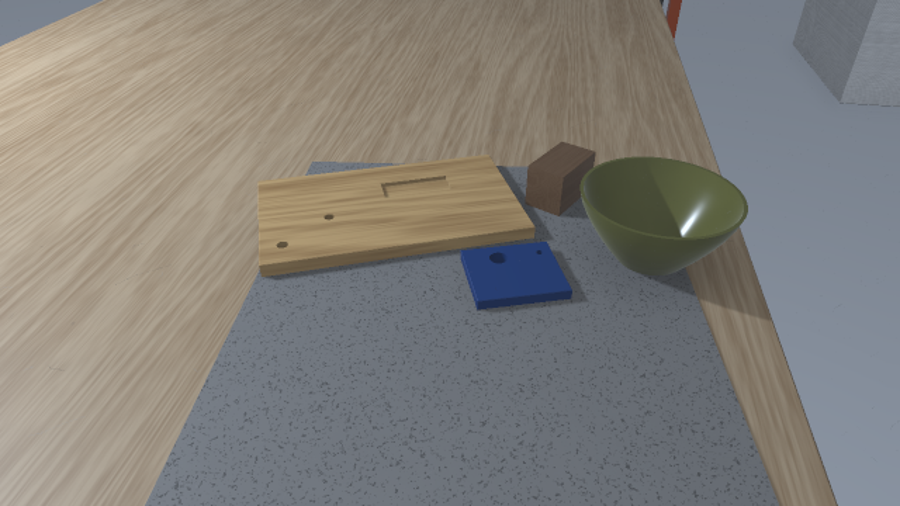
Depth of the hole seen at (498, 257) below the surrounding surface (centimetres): 0.6 centimeters
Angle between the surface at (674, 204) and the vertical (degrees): 33 deg
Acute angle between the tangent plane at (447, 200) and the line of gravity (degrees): 90 deg
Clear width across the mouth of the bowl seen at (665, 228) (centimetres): 11.3 centimeters
